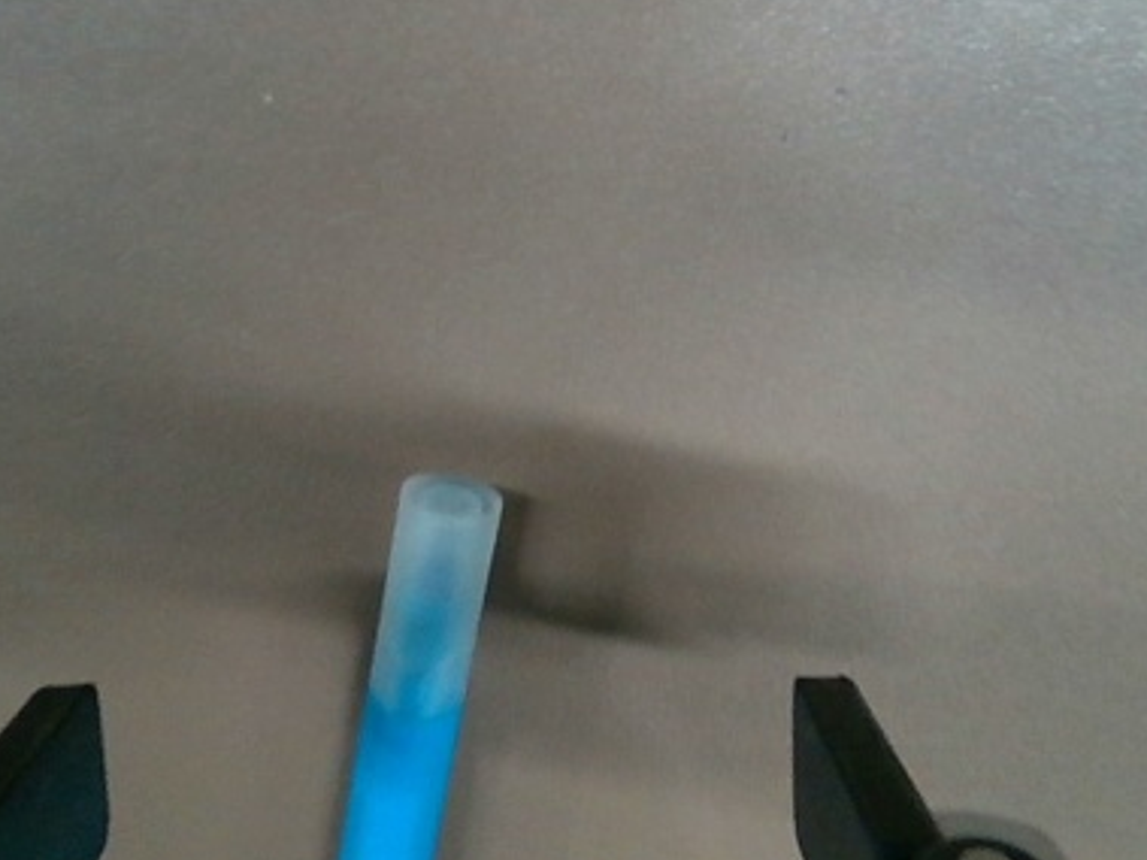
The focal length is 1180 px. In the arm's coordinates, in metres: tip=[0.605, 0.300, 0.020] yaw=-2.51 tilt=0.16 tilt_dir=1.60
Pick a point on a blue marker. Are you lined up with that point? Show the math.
Blue marker: at (404, 740)
Going straight down, the gripper lands at: (464, 642)
Gap right in the picture ~ -0.010 m
Gap up in the picture ~ -0.017 m
Picture right, in the arm's axes = (cos(yaw), sin(yaw)) = (cos(-2.51), sin(-2.51)) = (-0.807, -0.590)
Picture up, in the arm's axes = (-sin(yaw), cos(yaw)) = (0.590, -0.807)
Move = gap right * picture right + gap up * picture up = -0.010 * (-0.807, -0.590) + (-0.017) * (0.590, -0.807) = (-0.002, 0.020) m
New position = tip + move = (0.605, 0.300) + (-0.002, 0.020) = (0.603, 0.320) m
Distance to move = sqrt((-0.002)**2 + 0.020**2) = 0.02010 m
Lined up (within 0.02 m)? 0.02010 >= 0.02, so no
